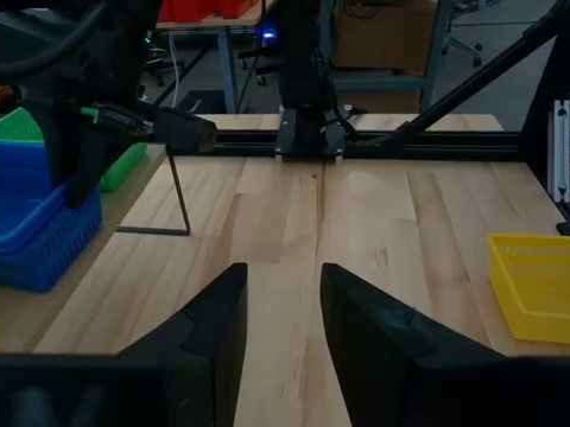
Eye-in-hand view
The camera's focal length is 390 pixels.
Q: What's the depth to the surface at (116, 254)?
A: 530 millimetres
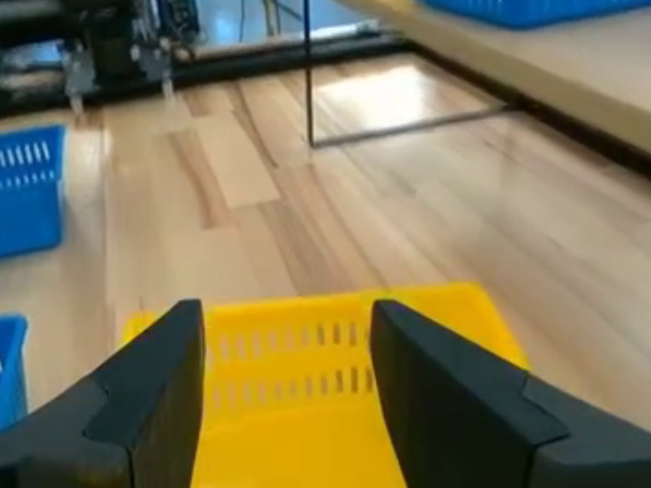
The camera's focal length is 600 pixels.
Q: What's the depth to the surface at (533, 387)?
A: 77 millimetres
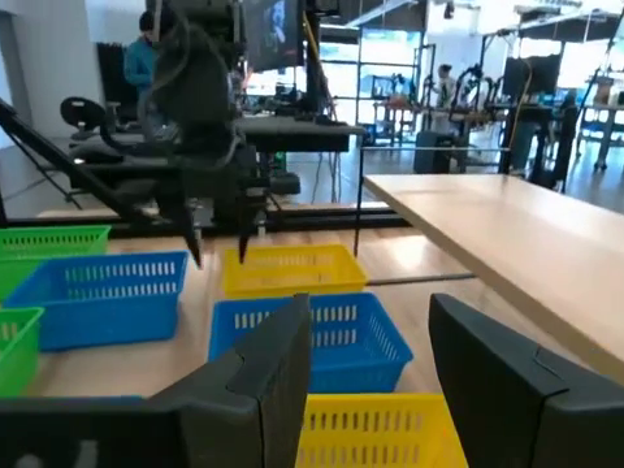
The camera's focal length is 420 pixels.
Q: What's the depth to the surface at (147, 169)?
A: 1025 millimetres
